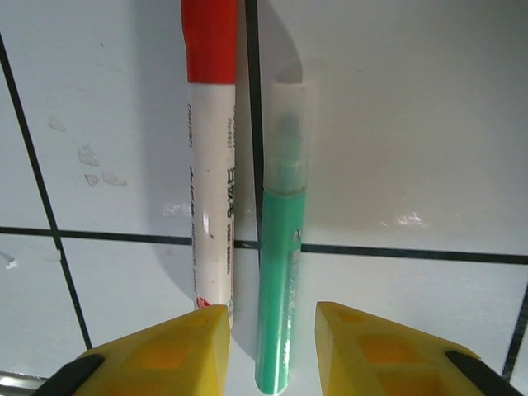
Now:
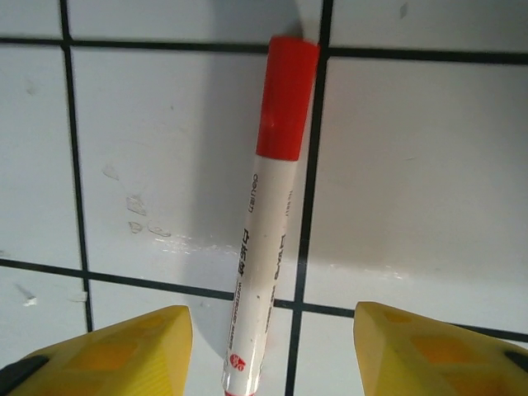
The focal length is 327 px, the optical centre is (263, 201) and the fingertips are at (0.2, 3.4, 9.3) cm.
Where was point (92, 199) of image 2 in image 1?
[45, 155]
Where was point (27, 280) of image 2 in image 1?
[3, 243]
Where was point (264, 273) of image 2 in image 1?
[214, 211]
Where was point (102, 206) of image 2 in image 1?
[56, 162]
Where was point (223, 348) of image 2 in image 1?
[192, 292]
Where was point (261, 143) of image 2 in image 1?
[190, 67]
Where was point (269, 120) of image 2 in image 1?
[194, 39]
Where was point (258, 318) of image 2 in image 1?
[216, 259]
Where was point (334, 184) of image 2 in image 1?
[281, 107]
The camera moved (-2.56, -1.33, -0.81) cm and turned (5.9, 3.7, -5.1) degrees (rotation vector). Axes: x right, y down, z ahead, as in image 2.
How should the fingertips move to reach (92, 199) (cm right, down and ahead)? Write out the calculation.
Match in image 1: (45, 155)
Lens distortion: small
Corrected for the turn = (45, 155) rotated by (-5.9, -3.7, 5.1) degrees = (20, 167)
Parallax in x = 20 − 92 = -72 px
Pixels from centre = 20 − 263 = -243 px
Depth = (focal length × move right − pixels from centre × move ahead) / parallax = (327 × (-2.56) − (-243) × (-0.81)) / (-72) = (-837.12 − 196.83) / (-72) = -1033.95 / (-72) = 14.4 cm
Right of the camera = (x − centre x) × depth / focal length = (92 − 263) × 14.4 / 327 = -7.5 cm
Down from the camera = (y − centre y) × depth / focal length = (199 − 201) × 14.4 / 327 = -0.1 cm
From the fingertips = (right, down, depth) − fingertips = (-7.5, -0.1, 14.4) − (0.2, 3.4, 9.3) = (-7.7, -3.5, 5.1) cm
Between the fingers? no
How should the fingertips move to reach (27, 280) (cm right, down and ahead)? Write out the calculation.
Match in image 1: (3, 243)
Lens distortion: small
Corrected for the turn = (3, 243) rotated by (-5.9, -3.7, 5.1) degrees = (-42, 255)
Parallax in x = -42 − 27 = -69 px
Pixels from centre = -42 − 263 = -305 px
Depth = (focal length × move right − pixels from centre × move ahead) / parallax = (327 × (-2.56) − (-305) × (-0.81)) / (-69) = (-837.12 − 247.05) / (-69) = -1084.17 / (-69) = 15.7 cm
Right of the camera ≈ -11.5 cm
Down from the camera ≈ 3.8 cm
From the fingertips = (right, down, depth) − fingertips = (-11.5, 3.8, 15.7) − (0.2, 3.4, 9.3) = (-11.7, 0.4, 6.4) cm
Between the fingers? no
